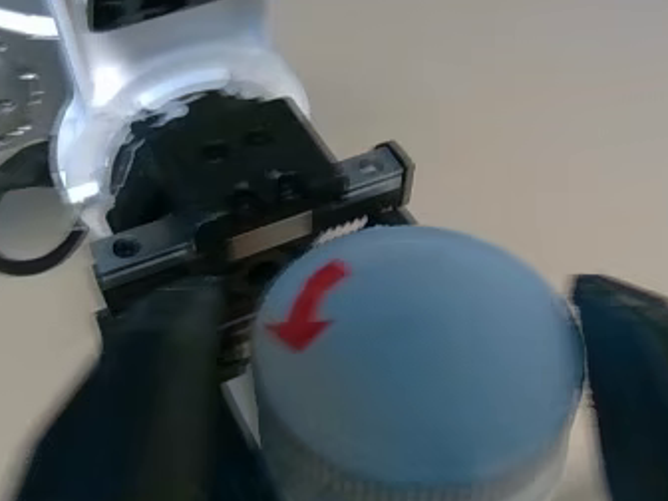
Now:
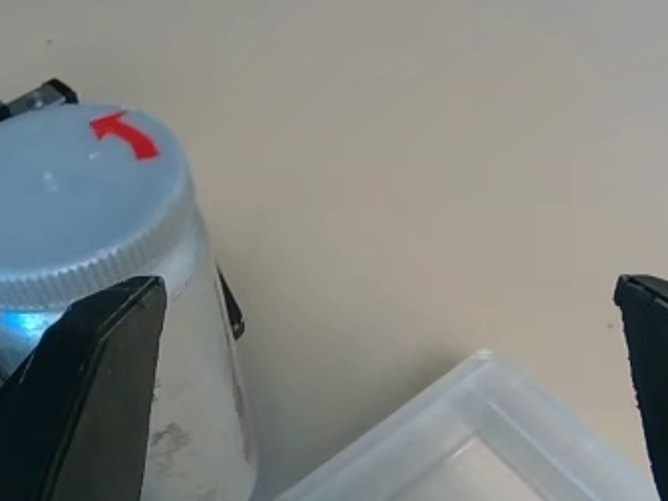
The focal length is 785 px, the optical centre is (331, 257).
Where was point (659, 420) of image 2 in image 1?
on the gripper
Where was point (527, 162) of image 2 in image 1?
out of view
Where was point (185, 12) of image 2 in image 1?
[390, 33]
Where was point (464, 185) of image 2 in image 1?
out of view
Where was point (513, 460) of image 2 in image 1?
out of view
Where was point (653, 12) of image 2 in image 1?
out of view
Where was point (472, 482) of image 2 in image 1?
out of view
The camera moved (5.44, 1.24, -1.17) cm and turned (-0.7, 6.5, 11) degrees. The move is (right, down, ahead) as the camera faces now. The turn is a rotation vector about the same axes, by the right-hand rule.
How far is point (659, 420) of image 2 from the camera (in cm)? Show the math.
Same point in image 1: it moves with the camera, so can't triangulate
Estimated depth ≈ 10.9 cm
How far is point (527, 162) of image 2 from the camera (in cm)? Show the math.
Same point in image 1: out of view, so can't triangulate
Estimated depth ≈ 43.6 cm
